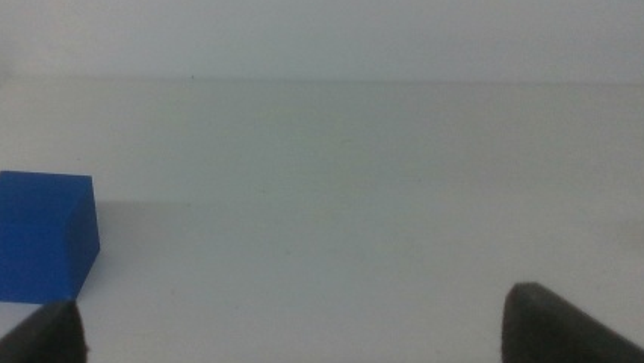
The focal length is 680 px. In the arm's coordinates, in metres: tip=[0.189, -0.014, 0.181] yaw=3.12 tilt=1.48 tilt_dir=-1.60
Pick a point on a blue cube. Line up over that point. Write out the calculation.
Blue cube: pixel (34, 238)
Going straight down, the gripper lands: below the image
Error right in the image ≈ -0.120 m
Error up in the image ≈ 0.200 m
Image right, in the arm's axes = (cos(yaw), sin(yaw)) = (cos(3.12), sin(3.12)) = (-1.000, 0.022)
Image up, in the arm's axes = (-sin(yaw), cos(yaw)) = (-0.022, -1.000)
Move = error right × image right + error up × image up = -0.120 × (-1.000, 0.022) + 0.200 × (-0.022, -1.000) = (0.116, -0.203) m
Goal = tip + move = (0.189, -0.014) + (0.116, -0.203) = (0.305, -0.217) m
Length of the move = √(0.116² + (-0.203)²) = 0.234 m
Lined up before the move (within 0.02 m)? 0.234 ≥ 0.02, so no
